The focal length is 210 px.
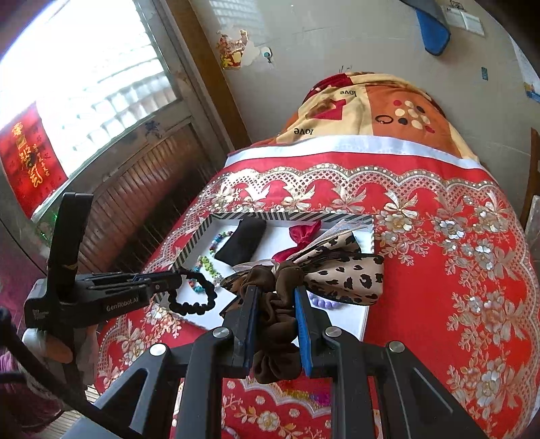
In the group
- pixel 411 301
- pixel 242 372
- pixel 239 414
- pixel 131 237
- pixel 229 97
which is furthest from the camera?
pixel 229 97

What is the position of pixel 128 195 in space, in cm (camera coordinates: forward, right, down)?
(49.9, -42.4, -13.1)

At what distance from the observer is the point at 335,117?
46.1 centimetres

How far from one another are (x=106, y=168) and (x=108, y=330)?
1.378 ft

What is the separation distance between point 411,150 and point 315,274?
16.00 inches

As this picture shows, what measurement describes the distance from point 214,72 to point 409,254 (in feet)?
2.97

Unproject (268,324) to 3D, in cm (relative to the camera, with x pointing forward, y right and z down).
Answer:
(10.5, -0.2, 4.5)

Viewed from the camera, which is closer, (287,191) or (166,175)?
(287,191)

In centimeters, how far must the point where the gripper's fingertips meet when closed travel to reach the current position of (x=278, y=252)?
19.2

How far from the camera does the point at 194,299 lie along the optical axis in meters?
0.33

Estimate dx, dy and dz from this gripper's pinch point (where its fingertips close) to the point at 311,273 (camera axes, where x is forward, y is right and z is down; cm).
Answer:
(0.6, 2.5, -1.4)

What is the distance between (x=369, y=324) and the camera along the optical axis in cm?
22.4

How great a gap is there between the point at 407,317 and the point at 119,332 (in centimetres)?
52.7

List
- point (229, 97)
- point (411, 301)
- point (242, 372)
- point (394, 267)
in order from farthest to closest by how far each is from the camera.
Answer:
point (229, 97), point (394, 267), point (411, 301), point (242, 372)

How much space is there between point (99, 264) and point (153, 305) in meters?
0.27

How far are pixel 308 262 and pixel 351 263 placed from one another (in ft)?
0.10

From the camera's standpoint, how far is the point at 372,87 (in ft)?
1.54

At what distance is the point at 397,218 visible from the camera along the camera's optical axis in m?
0.32

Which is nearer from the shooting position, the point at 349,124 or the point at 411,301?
the point at 411,301

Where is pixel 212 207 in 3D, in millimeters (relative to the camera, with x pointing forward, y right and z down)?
(529, -155, -85)

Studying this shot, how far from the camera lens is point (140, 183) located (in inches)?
20.82

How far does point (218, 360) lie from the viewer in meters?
0.07

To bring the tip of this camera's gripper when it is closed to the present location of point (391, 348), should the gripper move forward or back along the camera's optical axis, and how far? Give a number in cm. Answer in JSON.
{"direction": "back", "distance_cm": 6.5}

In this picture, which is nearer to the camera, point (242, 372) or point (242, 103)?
point (242, 372)

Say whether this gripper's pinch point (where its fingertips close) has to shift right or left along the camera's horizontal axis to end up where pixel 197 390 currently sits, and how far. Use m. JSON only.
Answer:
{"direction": "left", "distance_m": 0.024}

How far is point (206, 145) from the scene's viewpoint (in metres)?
0.73

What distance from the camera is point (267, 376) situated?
10.1 centimetres
